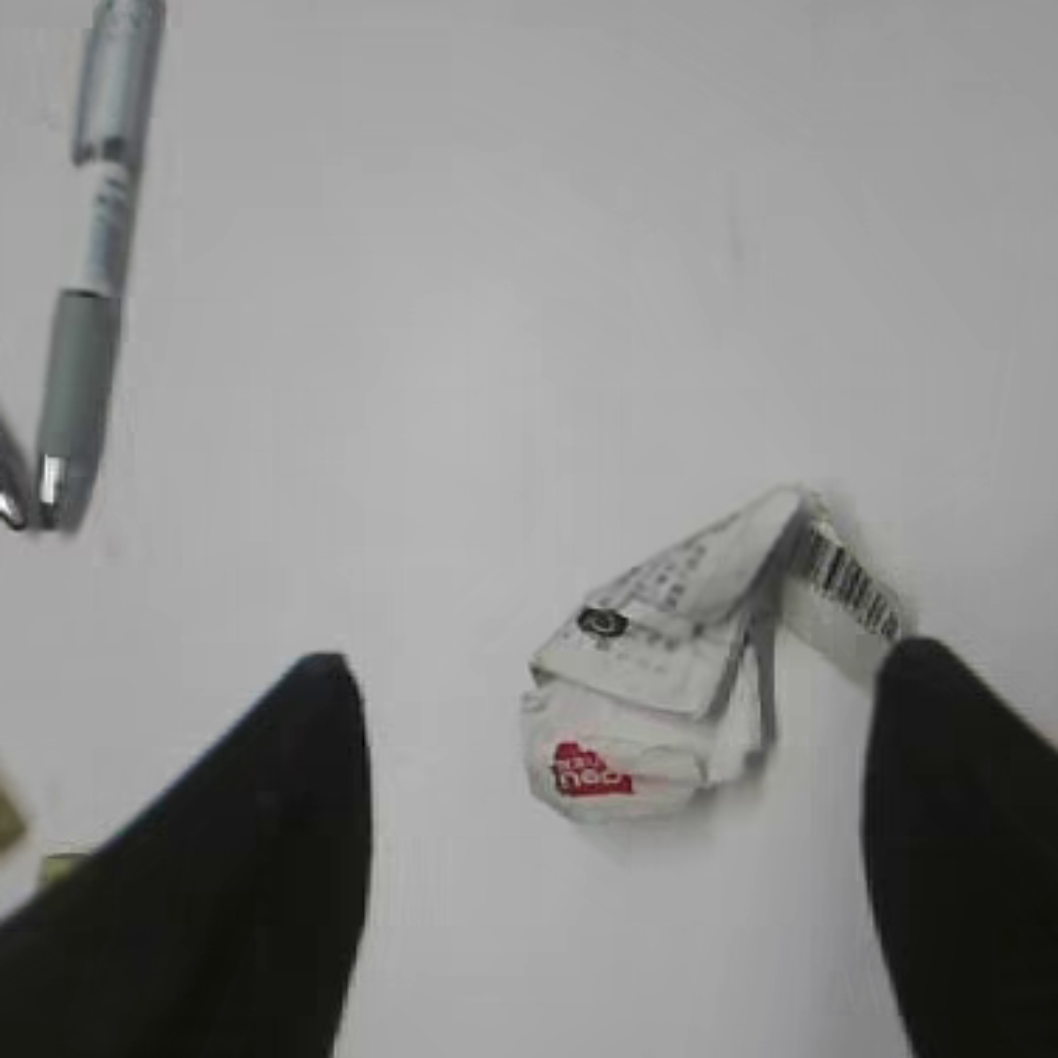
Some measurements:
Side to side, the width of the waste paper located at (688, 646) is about 0.047 metres.
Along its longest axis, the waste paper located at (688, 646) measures 0.077 metres.
